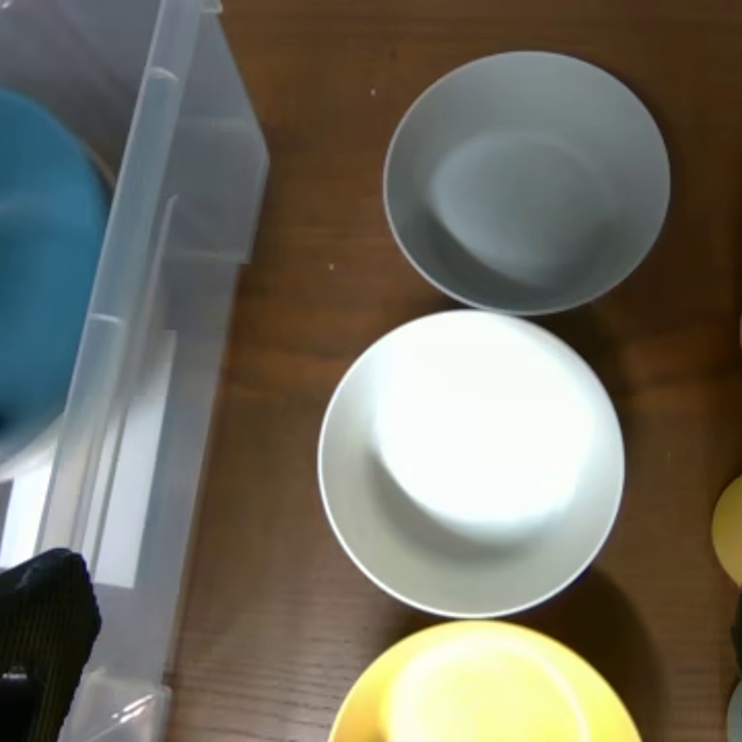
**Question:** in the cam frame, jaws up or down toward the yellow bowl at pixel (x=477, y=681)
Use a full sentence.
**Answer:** As shown by the wrist cam, the gripper reaches the yellow bowl at pixel (x=477, y=681) in aim by moving down.

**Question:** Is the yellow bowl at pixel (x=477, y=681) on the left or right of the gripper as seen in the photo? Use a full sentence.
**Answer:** Relative to my fingers, the yellow bowl at pixel (x=477, y=681) is on my right.

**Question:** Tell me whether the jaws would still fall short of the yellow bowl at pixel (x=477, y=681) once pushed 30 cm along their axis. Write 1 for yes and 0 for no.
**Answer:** 0

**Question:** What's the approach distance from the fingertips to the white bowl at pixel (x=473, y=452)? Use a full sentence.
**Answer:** Ignoring sideways offset, the white bowl at pixel (x=473, y=452) is ahead of the fingertips along the tool axis by 19 cm.

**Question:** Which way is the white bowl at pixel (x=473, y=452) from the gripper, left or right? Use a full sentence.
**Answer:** For alignment with the white bowl at pixel (x=473, y=452), the direction of travel is right.

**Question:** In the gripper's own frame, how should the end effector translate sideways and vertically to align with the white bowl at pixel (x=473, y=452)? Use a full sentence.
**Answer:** To line the gripper up with the white bowl at pixel (x=473, y=452) in its own frame, it should move 3 cm right and 9 cm down.

